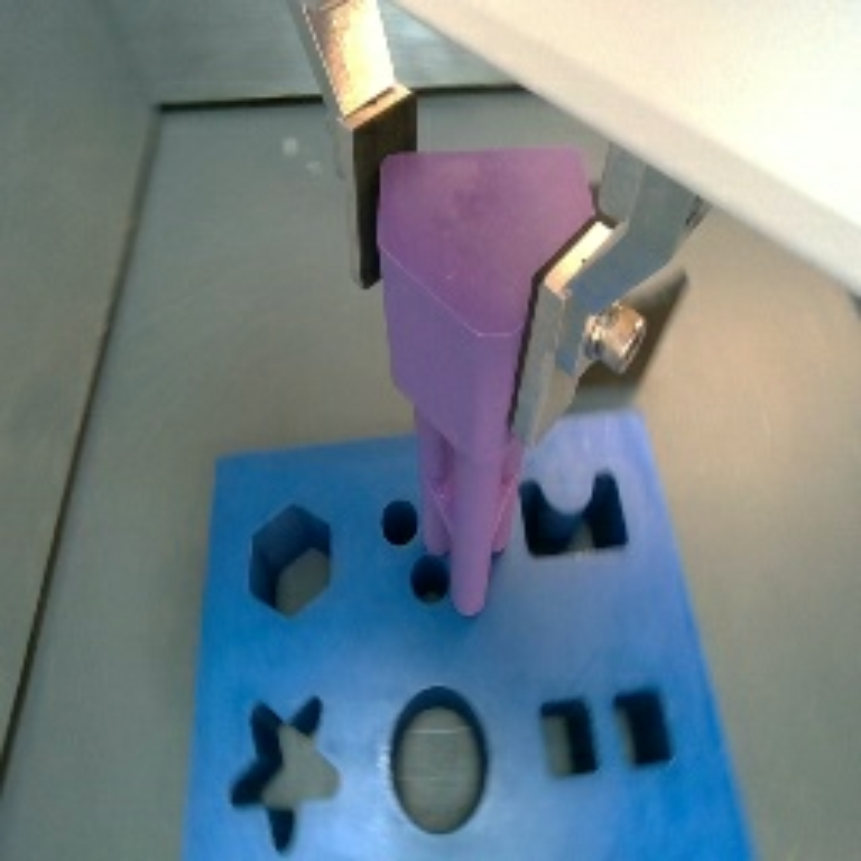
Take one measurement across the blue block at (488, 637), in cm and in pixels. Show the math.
Physical span ≈ 22.3 cm
Endpoints: (203, 637), (694, 637)
Span in pixels = 694 − 203 = 491 px
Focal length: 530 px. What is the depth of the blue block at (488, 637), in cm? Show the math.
Distance from the camera = focal length × physical span ÷ span in pixels = 530 × 22.3 ÷ 491 = 24.1 cm
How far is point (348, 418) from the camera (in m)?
0.338
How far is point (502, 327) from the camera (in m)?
0.137
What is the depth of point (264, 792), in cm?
24.8
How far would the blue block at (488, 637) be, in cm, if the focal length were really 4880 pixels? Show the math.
Distance from the camera = focal length × physical span ÷ span in pixels = 4880 × 22.3 ÷ 491 = 221.6 cm
